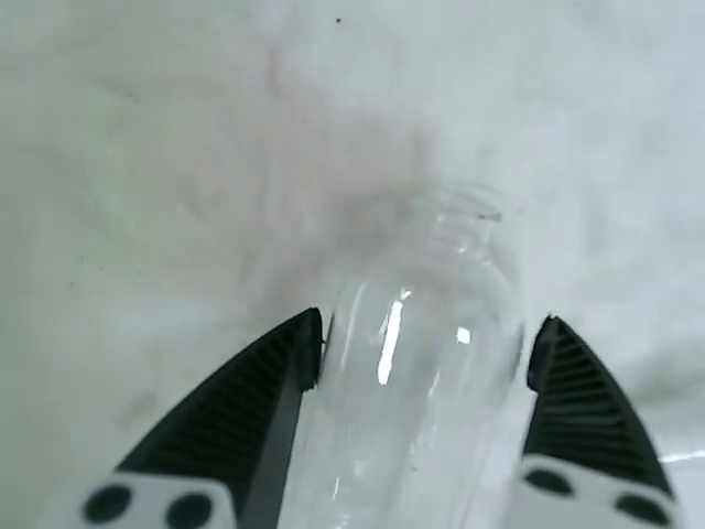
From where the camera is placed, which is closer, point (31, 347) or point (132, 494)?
point (132, 494)

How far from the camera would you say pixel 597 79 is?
126 millimetres

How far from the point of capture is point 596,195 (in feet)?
0.434

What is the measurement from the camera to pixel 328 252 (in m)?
0.136

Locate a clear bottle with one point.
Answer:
(424, 419)

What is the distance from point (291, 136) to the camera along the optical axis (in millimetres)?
130

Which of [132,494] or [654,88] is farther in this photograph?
[654,88]

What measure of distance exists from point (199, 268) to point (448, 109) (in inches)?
3.11

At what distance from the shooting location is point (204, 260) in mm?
137

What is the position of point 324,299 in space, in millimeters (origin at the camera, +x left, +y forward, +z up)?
(11, 139, -10)

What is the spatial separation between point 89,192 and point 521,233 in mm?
116

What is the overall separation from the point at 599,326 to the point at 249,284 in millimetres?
98

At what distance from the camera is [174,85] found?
12.7 cm

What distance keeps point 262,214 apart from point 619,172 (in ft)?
0.312

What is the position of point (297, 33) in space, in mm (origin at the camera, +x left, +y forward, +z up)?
(16, 125, 58)

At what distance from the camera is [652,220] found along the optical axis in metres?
0.134

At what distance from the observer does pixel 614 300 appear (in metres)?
0.138
